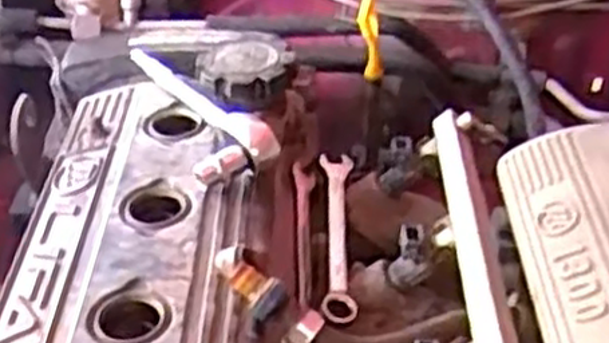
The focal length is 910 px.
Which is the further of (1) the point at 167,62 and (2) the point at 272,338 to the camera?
(1) the point at 167,62

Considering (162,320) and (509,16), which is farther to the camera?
(509,16)

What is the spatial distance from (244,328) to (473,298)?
120 millimetres

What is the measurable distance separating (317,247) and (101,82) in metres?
0.205

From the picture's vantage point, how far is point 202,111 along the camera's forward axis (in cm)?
57.4

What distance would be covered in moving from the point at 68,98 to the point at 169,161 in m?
0.159

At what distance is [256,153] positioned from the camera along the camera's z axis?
1.724 ft

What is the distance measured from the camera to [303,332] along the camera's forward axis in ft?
1.470

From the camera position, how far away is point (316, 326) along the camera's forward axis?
1.478 feet

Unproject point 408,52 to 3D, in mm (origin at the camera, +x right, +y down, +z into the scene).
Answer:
(85, -98, 759)

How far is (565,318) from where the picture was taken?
0.423 m

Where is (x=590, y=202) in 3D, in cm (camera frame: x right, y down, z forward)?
(13.9, 1.5, 46.9)

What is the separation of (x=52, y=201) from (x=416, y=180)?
228 millimetres

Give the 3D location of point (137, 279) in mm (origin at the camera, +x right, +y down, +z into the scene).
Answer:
(-86, 55, 467)

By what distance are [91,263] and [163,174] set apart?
0.081 meters

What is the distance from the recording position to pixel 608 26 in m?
0.764

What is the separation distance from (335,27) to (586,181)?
0.968 feet

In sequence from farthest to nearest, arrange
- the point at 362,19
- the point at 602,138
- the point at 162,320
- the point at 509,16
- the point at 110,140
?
the point at 509,16
the point at 362,19
the point at 110,140
the point at 602,138
the point at 162,320

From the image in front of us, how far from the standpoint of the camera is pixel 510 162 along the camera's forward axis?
1.694 ft

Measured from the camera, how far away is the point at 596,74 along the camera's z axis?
2.624 ft

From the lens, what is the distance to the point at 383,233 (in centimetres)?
60.3

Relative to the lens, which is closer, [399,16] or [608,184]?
[608,184]

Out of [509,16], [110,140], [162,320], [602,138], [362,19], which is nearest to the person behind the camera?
[162,320]
